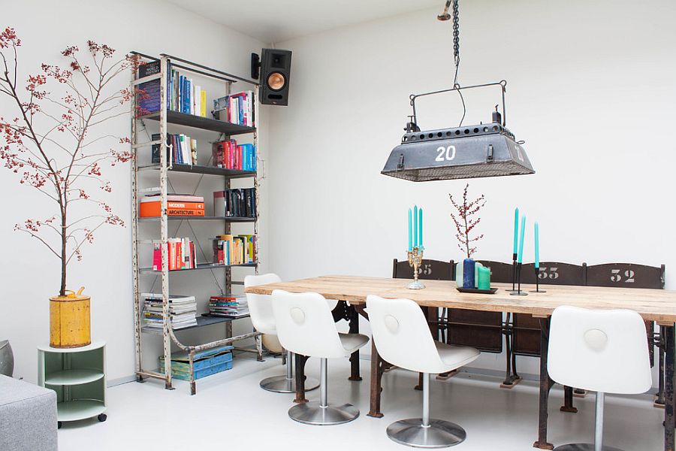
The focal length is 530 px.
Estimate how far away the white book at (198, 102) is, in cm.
436.5
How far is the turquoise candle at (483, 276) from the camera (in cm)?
323.8
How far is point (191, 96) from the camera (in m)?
4.305
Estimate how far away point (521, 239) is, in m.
3.073
